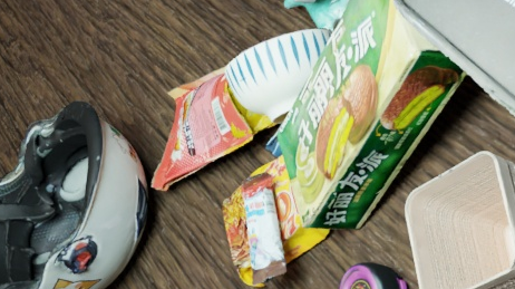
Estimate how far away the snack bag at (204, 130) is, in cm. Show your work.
Opposite edges: (152, 187), (270, 120)
Real size ≈ 15.3 cm
Size in pixels = √((270 − 152)² + (187 − 120)²) = 136 px
Focal length ≈ 1020 px
Distance = focal length × real size ÷ size in pixels = 1020 × 15.3 ÷ 136 = 114.8 cm
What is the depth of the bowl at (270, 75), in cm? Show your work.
Opposite edges: (325, 29), (269, 123)
Real size ≈ 10.8 cm
Size in pixels = √((325 − 269)² + (123 − 29)²) = 109 px
Distance = focal length × real size ÷ size in pixels = 1020 × 10.8 ÷ 109 = 101.1 cm
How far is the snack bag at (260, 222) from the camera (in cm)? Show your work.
Opposite edges: (258, 175), (269, 279)
Real size ≈ 10.0 cm
Size in pixels = √((269 − 258)² + (279 − 175)²) = 105 px
Distance = focal length × real size ÷ size in pixels = 1020 × 10.0 ÷ 105 = 97.1 cm
